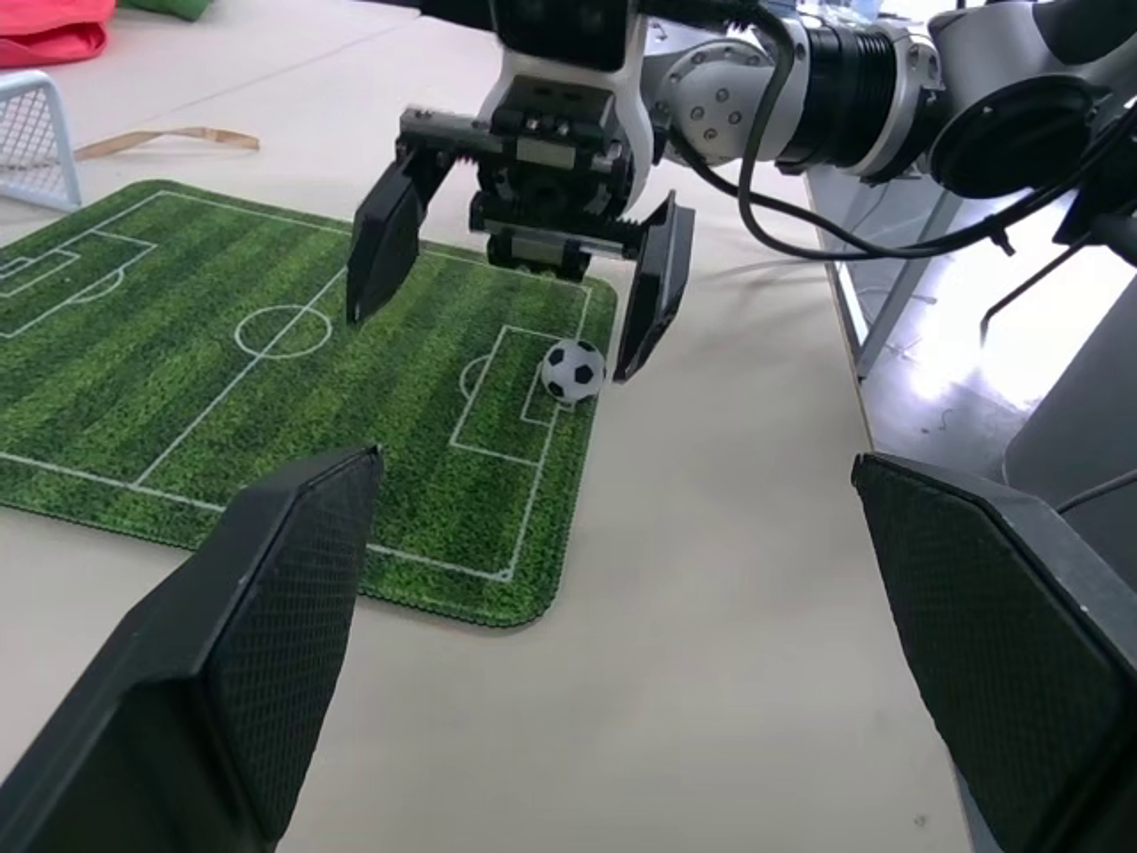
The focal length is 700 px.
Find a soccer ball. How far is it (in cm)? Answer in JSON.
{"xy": [572, 368], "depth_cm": 25.0}
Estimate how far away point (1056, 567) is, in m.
0.065
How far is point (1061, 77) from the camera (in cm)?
27.3
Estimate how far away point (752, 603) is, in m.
0.195
